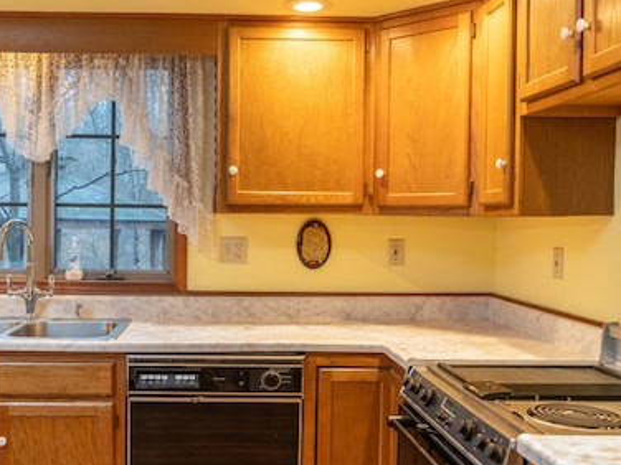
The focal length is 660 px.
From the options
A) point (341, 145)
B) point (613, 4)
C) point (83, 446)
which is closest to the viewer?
point (613, 4)

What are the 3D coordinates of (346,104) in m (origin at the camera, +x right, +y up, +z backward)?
(0.14, 0.51, -2.70)

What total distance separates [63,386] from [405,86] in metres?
1.70

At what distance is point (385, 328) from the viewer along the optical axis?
2778mm

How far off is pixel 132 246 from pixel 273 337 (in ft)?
2.95

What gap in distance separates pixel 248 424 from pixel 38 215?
1.36m

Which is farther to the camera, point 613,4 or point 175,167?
point 175,167

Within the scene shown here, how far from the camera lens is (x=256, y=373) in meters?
2.35

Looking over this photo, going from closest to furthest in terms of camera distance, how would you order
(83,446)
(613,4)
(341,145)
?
(613,4) < (83,446) < (341,145)

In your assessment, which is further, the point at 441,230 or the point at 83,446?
the point at 441,230

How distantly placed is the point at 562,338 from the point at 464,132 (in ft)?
2.70

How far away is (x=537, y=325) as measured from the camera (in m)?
2.69

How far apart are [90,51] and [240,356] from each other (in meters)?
1.35

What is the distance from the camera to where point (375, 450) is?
244 centimetres

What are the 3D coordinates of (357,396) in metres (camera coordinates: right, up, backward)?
(0.16, -0.59, -2.42)

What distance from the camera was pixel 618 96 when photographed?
2027mm

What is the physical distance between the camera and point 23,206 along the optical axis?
288 cm

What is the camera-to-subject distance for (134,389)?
2292 millimetres

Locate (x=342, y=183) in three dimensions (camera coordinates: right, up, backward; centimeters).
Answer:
(12, 19, -270)

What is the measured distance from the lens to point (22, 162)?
113 inches

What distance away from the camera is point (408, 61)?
8.67 ft

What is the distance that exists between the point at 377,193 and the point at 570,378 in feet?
3.31
